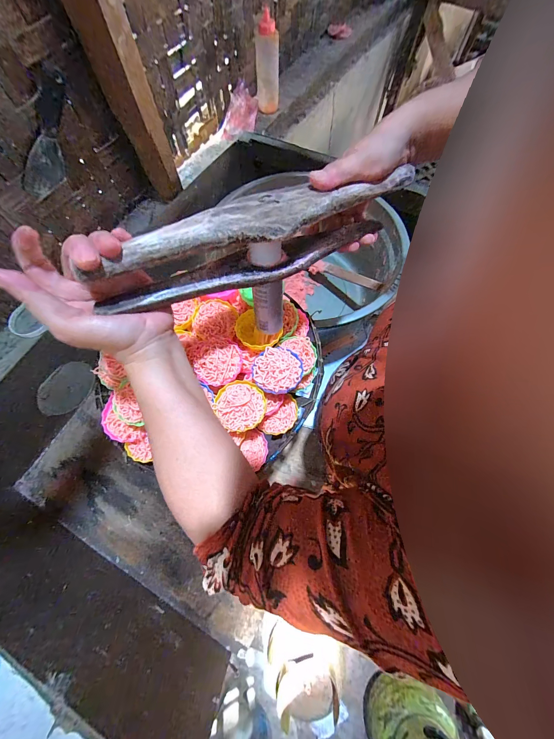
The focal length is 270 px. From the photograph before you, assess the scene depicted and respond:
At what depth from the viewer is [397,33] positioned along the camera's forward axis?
1077 millimetres

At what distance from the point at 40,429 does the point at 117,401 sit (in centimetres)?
39.1

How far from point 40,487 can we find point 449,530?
2.303 ft

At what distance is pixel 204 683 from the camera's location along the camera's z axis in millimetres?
374

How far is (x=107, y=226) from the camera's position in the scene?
0.645 metres

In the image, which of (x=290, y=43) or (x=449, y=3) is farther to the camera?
(x=449, y=3)

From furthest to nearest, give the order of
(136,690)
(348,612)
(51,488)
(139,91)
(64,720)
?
(51,488), (139,91), (136,690), (64,720), (348,612)

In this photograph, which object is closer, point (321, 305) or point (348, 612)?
point (348, 612)

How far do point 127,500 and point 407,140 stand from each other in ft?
2.293

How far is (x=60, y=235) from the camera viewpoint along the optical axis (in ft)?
1.879

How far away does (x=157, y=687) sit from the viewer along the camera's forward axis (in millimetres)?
335

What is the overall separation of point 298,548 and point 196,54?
3.290ft

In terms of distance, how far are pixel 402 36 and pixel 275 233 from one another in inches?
63.23

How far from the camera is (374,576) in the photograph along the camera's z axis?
0.527ft

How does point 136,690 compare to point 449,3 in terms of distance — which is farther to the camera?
point 449,3

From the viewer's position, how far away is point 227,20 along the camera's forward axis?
660 millimetres

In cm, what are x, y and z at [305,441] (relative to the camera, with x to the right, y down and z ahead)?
(5.9, 15.1, 57.5)

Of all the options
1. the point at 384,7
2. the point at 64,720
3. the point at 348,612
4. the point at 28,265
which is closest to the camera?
the point at 348,612

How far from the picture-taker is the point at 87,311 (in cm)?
21.4

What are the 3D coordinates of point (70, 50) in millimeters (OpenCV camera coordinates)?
(-333, -515, 440)

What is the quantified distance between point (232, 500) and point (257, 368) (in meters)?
0.150

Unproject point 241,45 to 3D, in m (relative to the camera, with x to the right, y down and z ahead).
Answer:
(-0.094, -0.872, 0.732)

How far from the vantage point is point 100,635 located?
37.0cm
